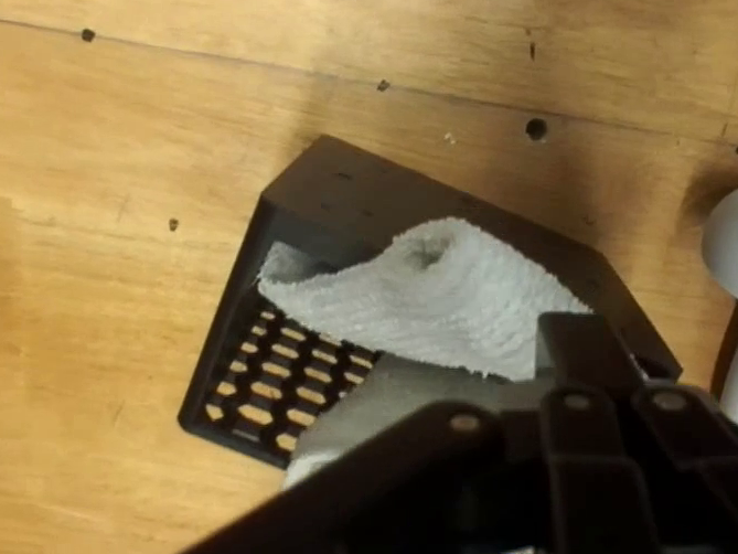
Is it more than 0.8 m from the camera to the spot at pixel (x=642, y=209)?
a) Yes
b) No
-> b
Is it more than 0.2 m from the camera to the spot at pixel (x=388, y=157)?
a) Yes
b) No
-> a
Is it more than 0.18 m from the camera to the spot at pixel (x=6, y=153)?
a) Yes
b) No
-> a
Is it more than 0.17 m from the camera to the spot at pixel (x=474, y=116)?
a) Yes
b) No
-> a
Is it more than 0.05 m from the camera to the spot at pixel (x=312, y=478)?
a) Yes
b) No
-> a
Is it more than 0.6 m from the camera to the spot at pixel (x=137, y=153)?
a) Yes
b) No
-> b
